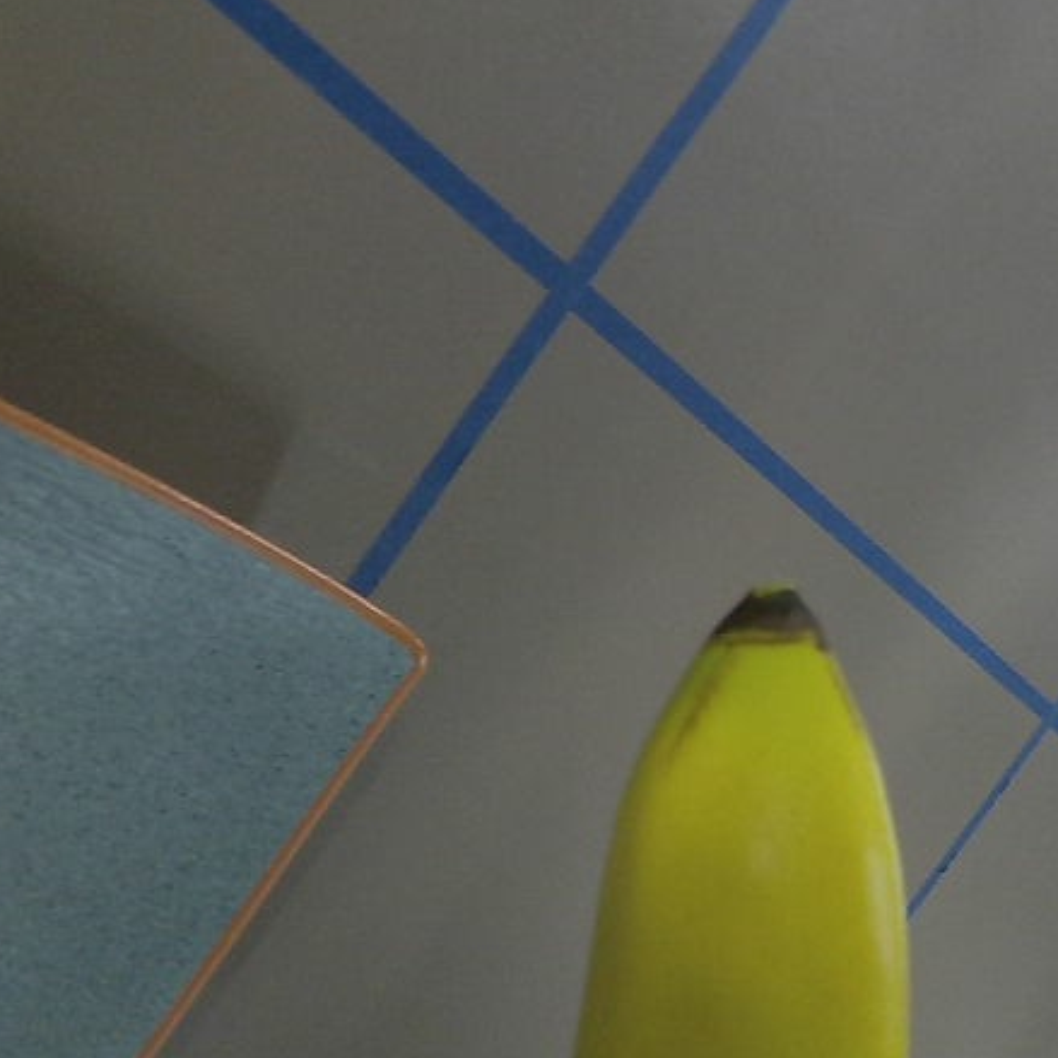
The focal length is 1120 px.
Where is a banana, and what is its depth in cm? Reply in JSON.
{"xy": [748, 955], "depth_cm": 12.8}
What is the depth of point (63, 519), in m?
0.25
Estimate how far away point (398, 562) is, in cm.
36.0
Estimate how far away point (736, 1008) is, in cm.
12.7
